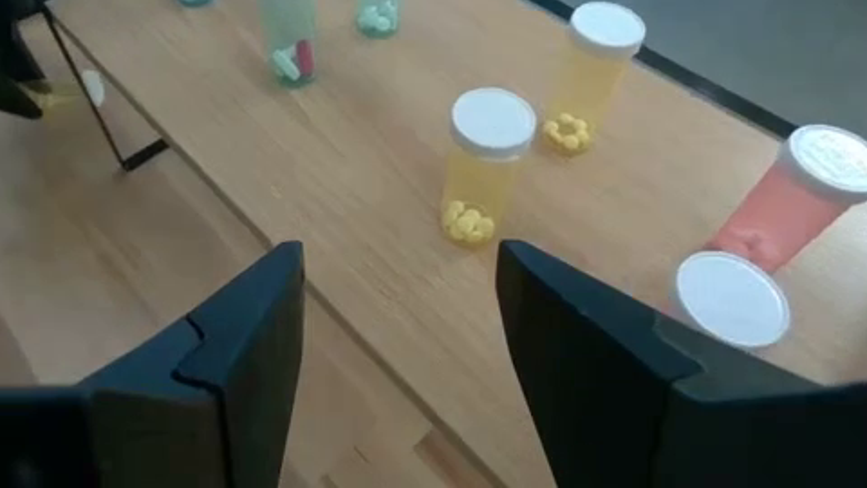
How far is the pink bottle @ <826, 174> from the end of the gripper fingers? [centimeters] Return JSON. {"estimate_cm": 14.1}
